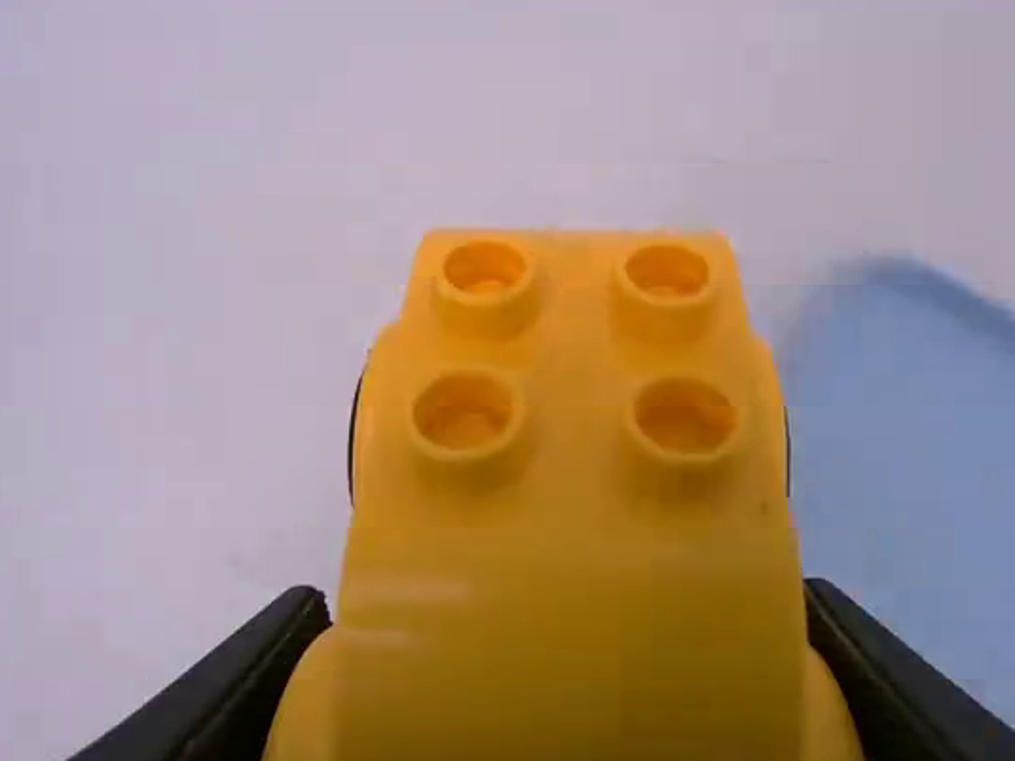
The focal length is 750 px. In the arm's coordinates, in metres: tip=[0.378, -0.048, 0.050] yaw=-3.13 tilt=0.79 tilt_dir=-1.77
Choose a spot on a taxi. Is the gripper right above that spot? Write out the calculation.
Taxi: pixel (570, 519)
Where the gripper would land: (567, 627)
Gap right in the picture ≈ -0.006 m
Gap up in the picture ≈ 0.010 m
Picture right, in the arm's axes = (cos(yaw), sin(yaw)) = (cos(-3.13), sin(-3.13)) = (-1.000, -0.012)
Picture up, in the arm's axes = (-sin(yaw), cos(yaw)) = (0.012, -1.000)
Move = gap right × picture right + gap up × picture up = -0.006 × (-1.000, -0.012) + 0.010 × (0.012, -1.000) = (0.006, -0.010) m
New position = tip + move = (0.378, -0.048) + (0.006, -0.010) = (0.384, -0.058) m
Length of the move = √(0.006² + (-0.010)²) = 0.012 m
Lined up (within 0.02 m)? 0.012 < 0.02, so yes
